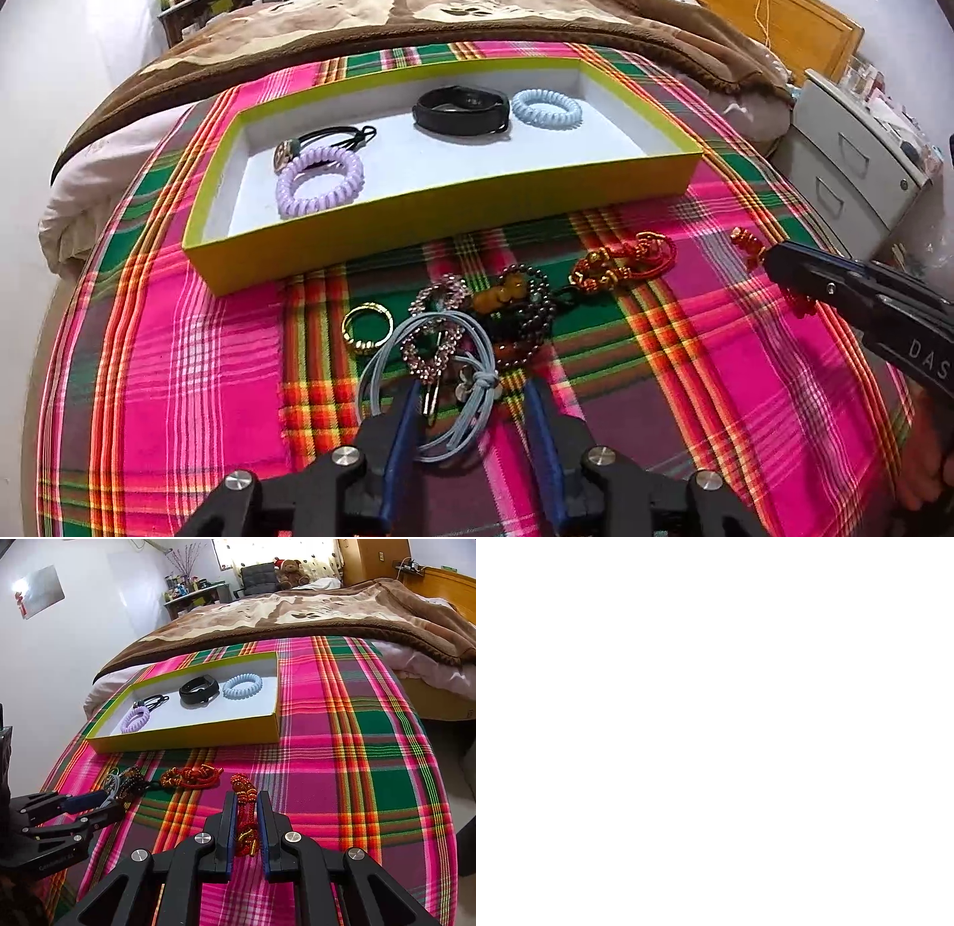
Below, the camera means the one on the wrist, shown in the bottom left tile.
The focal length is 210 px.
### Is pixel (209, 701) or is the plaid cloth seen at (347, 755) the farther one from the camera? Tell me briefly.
The farther one is pixel (209, 701).

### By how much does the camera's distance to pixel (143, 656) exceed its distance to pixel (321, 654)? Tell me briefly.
I'd say 376 mm.

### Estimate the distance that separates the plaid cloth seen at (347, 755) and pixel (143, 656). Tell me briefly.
I get 749 mm.

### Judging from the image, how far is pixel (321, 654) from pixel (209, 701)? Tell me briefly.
Around 196 mm.

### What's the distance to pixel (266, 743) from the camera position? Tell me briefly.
Pixel (266, 743) sits about 194 mm away.

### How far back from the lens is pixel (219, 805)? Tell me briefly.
I'd estimate 158 mm.

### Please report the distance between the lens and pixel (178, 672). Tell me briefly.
It's 325 mm away.

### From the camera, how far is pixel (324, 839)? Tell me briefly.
Close to 116 mm.

